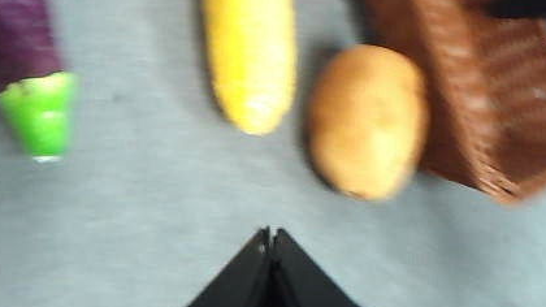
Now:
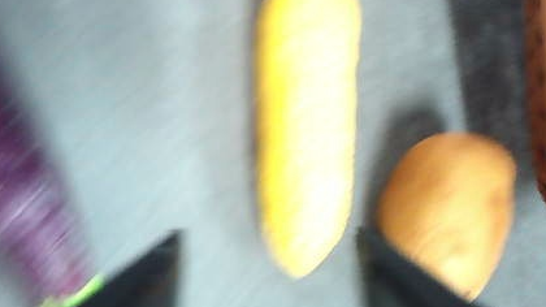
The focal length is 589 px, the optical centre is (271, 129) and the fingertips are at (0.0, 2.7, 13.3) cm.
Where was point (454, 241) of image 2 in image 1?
[379, 114]
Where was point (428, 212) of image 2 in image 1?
[354, 93]
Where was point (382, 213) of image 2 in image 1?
[313, 108]
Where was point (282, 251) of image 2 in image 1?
[238, 106]
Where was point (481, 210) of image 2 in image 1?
[397, 90]
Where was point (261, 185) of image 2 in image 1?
[213, 52]
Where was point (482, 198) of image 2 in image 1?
[397, 81]
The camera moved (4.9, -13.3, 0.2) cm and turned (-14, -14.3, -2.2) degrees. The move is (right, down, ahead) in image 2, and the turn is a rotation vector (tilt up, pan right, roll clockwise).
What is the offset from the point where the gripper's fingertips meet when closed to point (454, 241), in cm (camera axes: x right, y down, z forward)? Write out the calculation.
In image 1: (379, 114)
Lens distortion: small
Without the rotation = (379, 114) rotated by (14, 14.3, 2.2) degrees = (554, -34)
Parallax in y = -34 - 241 = -275 px
Pixels from centre = -34 - 129 = -163 px
Depth = (focal length * move down - pixels from centre * move ahead) / parallax = (589 * (-13.3) - (-163) * 0.2) / (-275) = (-7833.7 - (-32.6)) / (-275) = -7801.1 / (-275) = 28.4 cm
Right of the camera = (x - centre x) * depth / focal length = (454 - 271) * 28.4 / 589 = 8.8 cm
Down from the camera = (y - centre y) * depth / focal length = (241 - 129) * 28.4 / 589 = 5.4 cm
From the fingertips = (right, down, depth) - fingertips = (8.8, 5.4, 28.4) - (0.0, 2.7, 13.3) = (8.8, 2.7, 15.1) cm
Between the fingers? no
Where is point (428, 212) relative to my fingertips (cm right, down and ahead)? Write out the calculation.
In image 1: (354, 93)
Lens distortion: small
Without the rotation = (354, 93) rotated by (14, 14.3, 2.2) degrees = (526, -59)
Parallax in y = -59 - 212 = -271 px
Pixels from centre = -59 - 129 = -188 px
Depth = (focal length * move down - pixels from centre * move ahead) / parallax = (589 * (-13.3) - (-188) * 0.2) / (-271) = (-7833.7 - (-37.6)) / (-271) = -7796.1 / (-271) = 28.8 cm
Right of the camera = (x - centre x) * depth / focal length = (428 - 271) * 28.8 / 589 = 7.7 cm
Down from the camera = (y - centre y) * depth / focal length = (212 - 129) * 28.8 / 589 = 4.1 cm
From the fingertips = (right, down, depth) - fingertips = (7.7, 4.1, 28.8) - (0.0, 2.7, 13.3) = (7.7, 1.4, 15.5) cm
Between the fingers? no
